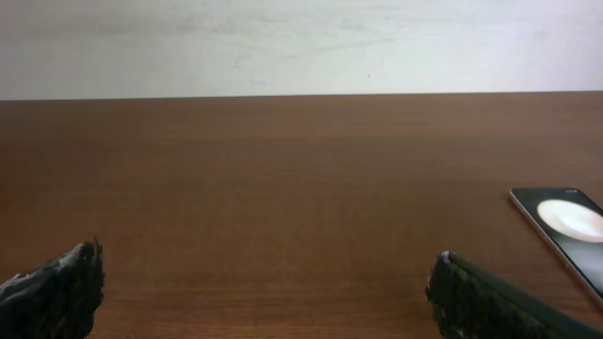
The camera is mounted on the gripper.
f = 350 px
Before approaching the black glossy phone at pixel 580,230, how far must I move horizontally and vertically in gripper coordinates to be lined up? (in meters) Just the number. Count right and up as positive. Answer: (0.282, -0.140)
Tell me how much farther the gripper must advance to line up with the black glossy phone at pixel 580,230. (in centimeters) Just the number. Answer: 18.3
